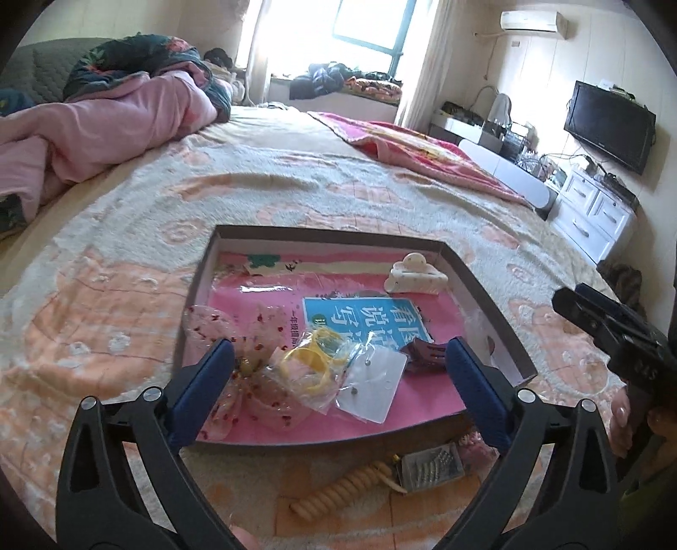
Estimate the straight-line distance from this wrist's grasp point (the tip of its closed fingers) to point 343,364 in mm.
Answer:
70

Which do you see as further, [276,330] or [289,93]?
[289,93]

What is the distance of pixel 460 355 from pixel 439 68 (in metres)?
3.100

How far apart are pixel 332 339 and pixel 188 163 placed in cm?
51.5

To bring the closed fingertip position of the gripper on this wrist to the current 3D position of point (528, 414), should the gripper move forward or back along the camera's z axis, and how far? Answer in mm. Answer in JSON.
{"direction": "back", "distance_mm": 78}

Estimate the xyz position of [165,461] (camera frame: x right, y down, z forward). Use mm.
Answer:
(-40, 44, 38)

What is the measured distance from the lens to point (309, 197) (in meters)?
0.444

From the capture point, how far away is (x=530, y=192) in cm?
140.4

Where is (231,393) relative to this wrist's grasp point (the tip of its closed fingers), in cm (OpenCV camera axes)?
(-6.8, 4.5, 1.3)

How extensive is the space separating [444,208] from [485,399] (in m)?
0.560

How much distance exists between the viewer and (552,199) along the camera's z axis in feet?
4.068

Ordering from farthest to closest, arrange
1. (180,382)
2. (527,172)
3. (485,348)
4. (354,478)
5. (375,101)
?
(375,101) > (527,172) > (485,348) > (354,478) > (180,382)

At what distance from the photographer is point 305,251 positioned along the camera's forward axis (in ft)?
1.011

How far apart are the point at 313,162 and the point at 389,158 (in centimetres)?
23.7

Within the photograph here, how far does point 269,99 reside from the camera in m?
2.139

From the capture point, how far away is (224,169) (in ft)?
1.568

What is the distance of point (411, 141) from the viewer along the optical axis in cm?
117.6

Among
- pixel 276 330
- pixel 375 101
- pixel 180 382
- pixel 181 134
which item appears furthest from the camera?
pixel 375 101

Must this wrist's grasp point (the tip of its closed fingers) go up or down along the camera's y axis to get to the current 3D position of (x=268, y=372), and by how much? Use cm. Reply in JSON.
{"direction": "down", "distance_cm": 3.3}

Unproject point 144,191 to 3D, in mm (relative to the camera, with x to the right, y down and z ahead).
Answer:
(-340, -138, 353)

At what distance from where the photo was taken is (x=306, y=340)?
0.625 feet

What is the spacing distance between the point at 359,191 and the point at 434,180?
28.6 centimetres

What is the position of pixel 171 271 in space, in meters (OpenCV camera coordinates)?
(-0.187, 0.002, 0.251)

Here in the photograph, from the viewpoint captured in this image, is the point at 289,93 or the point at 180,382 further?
the point at 289,93

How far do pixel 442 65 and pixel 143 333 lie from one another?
3.186 m

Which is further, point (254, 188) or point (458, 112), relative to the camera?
point (458, 112)

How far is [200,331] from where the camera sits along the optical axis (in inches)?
6.48
